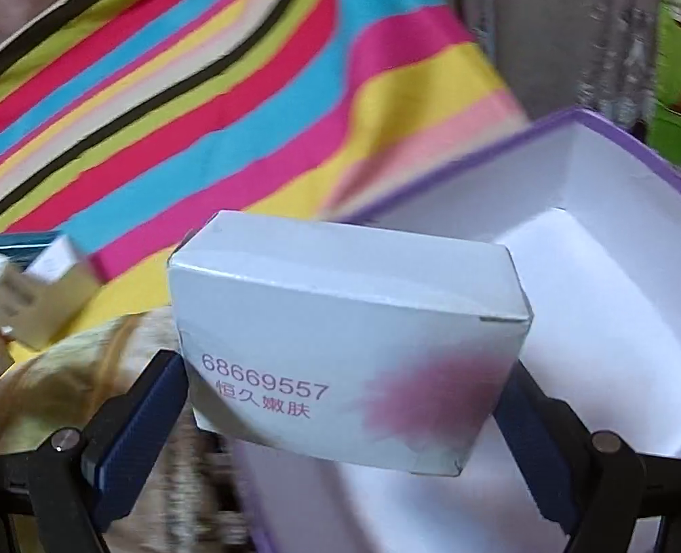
How far does the camera sit from the spot at <472, 498>, in millimeters? Tell me briefly. -> Close to 242 mm.
Would the spot at <452, 74> be farther from the viewpoint than the spot at <110, 222>? -> no
From the camera's viewpoint, is the spot at <279, 49> closer in than the spot at <579, 38>? -> yes
At what distance from the camera does the spot at <65, 279> appear, in millimeters? Tell me briefly. -> Estimated at 248 mm.
Range to the spot at <362, 540>, in millimeters? Tell me briefly. -> It's roughly 243 mm from the lens.
Estimate, in the real 3D scene, the distance from the spot at <579, 38> to the spot at <110, 222>. Use millimeters. Tell me briefly. -> About 1016 mm apart.
